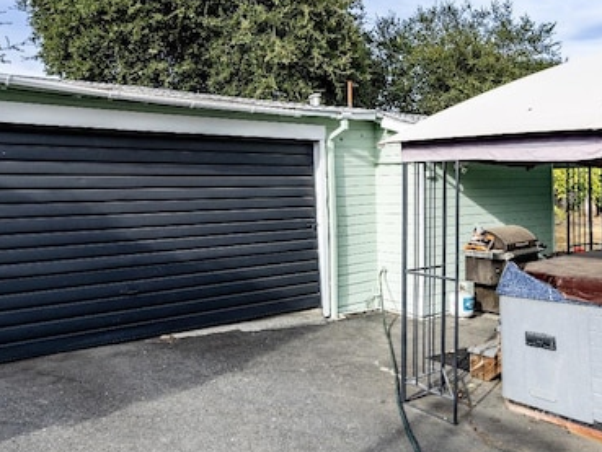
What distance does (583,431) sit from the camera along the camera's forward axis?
3.62 metres

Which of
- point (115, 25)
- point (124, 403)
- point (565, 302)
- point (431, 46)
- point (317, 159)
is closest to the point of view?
point (565, 302)

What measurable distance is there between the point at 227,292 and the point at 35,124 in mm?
2812

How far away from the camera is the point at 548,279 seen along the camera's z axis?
3.69 metres

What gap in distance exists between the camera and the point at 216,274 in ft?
21.6

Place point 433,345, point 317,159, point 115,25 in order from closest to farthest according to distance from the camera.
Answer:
point 433,345 < point 317,159 < point 115,25

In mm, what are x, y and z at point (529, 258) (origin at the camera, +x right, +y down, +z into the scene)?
(3187, 447, 7486)

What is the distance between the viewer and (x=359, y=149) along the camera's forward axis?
24.4ft

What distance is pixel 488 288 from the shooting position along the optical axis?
7264mm

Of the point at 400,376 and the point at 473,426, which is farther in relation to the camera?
the point at 400,376

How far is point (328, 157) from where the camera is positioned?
7139 mm

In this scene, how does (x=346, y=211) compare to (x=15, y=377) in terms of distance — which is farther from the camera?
(x=346, y=211)

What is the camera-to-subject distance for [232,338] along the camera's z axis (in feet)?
20.3

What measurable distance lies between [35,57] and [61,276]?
50.3 ft

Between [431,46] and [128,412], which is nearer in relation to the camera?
[128,412]

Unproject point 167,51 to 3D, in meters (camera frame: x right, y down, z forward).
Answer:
(-4.01, -5.26, 16.20)

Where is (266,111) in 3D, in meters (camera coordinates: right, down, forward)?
(-0.41, -1.39, 6.53)

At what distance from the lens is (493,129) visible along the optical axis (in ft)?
10.9

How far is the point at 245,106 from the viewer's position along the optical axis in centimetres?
631

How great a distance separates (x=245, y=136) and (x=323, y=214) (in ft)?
4.87

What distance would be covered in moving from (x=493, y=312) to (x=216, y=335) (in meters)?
3.70

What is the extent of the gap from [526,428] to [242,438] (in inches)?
76.6

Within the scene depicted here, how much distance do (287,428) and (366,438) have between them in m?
0.56
